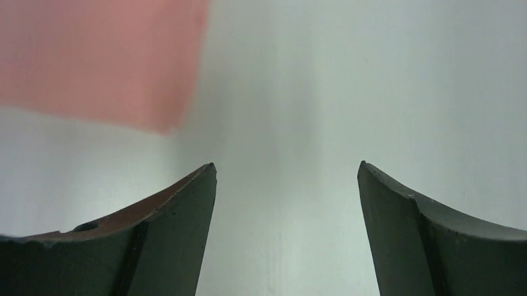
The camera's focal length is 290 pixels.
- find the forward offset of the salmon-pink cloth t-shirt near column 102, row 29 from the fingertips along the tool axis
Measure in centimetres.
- 13.0 cm.
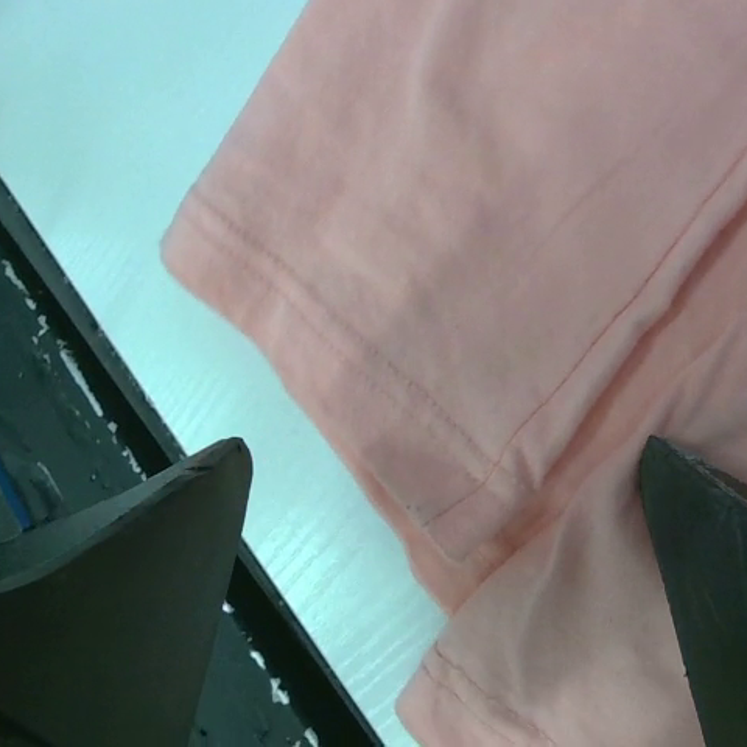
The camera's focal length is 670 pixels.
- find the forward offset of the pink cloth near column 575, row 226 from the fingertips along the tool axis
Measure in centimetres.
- 4.6 cm.
